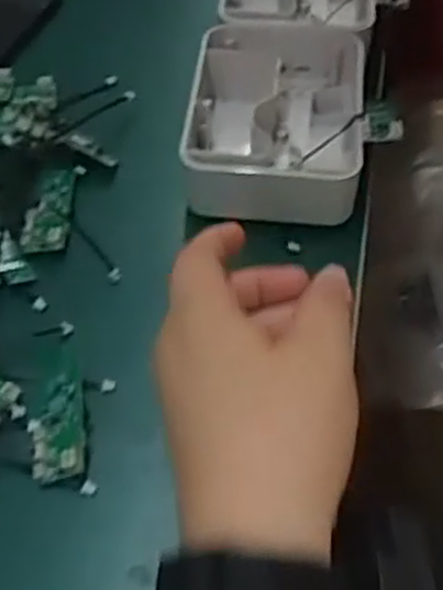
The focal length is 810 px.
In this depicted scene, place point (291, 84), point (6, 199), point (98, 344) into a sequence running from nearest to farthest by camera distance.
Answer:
point (98, 344), point (6, 199), point (291, 84)

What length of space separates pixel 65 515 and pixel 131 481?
0.108 ft

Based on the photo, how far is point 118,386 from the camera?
405mm

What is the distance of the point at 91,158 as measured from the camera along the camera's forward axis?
1.592 feet

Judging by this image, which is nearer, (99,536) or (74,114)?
(99,536)

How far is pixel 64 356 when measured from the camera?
1.349ft

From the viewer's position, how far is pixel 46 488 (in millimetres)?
377

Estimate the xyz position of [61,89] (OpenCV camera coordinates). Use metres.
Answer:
(-0.103, -0.132, 0.527)

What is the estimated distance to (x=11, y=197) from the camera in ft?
1.532

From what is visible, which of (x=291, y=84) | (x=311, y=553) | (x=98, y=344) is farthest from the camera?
(x=291, y=84)

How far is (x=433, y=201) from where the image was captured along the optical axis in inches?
29.69

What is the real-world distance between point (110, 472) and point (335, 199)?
7.30 inches

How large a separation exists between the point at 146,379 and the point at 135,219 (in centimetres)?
10.9

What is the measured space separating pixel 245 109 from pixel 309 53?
0.175ft

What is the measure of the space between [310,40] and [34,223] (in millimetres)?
202

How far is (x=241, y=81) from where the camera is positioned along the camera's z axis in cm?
50.7

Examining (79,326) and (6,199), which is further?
(6,199)

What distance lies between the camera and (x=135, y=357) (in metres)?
0.415

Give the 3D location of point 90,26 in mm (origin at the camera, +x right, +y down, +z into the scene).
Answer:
(-91, -187, 571)

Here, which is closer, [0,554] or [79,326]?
[0,554]

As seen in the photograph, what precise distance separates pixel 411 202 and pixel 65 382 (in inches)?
18.11

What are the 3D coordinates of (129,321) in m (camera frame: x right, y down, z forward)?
(-0.049, 0.014, 0.434)

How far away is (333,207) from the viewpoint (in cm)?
44.3
